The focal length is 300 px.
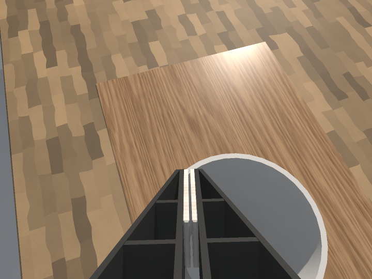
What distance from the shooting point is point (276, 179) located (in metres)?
0.177

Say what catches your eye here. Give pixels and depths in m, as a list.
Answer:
- cup (270, 210): 0.199 m

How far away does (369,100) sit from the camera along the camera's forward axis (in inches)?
12.66

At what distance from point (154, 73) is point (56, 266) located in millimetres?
208

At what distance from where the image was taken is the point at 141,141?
0.955 feet

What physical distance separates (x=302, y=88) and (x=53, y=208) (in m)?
0.276

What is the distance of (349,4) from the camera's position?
1.304ft

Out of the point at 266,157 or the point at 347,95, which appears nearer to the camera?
the point at 266,157

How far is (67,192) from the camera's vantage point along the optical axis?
266 mm

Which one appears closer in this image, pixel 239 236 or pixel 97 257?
pixel 239 236

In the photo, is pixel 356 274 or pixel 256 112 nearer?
pixel 356 274

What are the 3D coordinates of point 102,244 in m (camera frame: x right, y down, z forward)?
(-0.068, 0.085, 0.245)

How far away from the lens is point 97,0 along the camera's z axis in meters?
0.392

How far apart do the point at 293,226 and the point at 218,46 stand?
0.789 feet

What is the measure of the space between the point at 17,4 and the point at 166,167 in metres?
0.301

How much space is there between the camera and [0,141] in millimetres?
1002

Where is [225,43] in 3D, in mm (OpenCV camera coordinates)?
(47, -115, 359)

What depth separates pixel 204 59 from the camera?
0.344m
